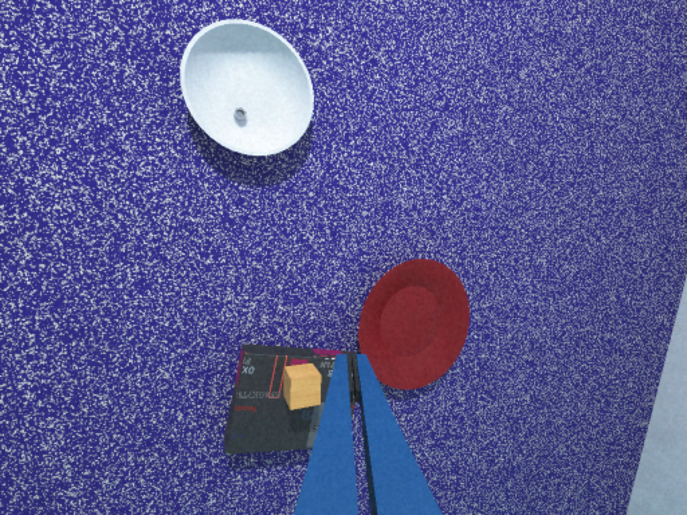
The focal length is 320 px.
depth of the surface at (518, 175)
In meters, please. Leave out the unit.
0.422
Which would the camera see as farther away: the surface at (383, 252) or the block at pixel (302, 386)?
surface at (383, 252)
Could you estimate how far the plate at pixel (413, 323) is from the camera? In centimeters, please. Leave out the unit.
37.3
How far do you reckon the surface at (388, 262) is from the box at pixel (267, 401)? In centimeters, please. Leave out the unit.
18.5
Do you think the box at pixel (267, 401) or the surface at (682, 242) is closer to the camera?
box at pixel (267, 401)
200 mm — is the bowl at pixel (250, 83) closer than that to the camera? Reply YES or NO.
NO
